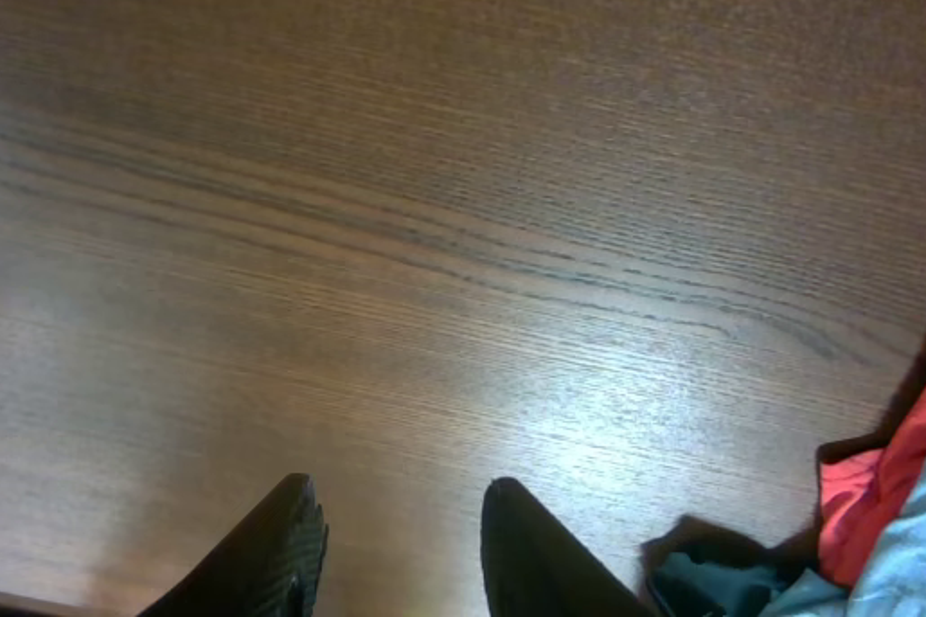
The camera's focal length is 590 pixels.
To center the light grey-blue garment at pixel (919, 574) on the tool axis, the gripper moves 23.5cm right and 15.4cm down.
The remaining forward travel before the fingers are even with the light grey-blue garment at pixel (919, 574) is 11.5cm.
